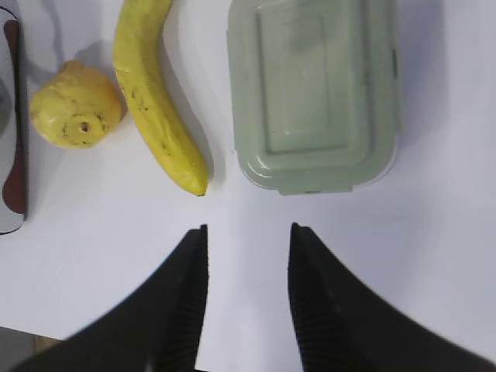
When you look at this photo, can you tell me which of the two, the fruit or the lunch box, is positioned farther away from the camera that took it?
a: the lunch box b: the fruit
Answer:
b
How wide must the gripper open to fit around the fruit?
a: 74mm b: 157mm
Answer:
a
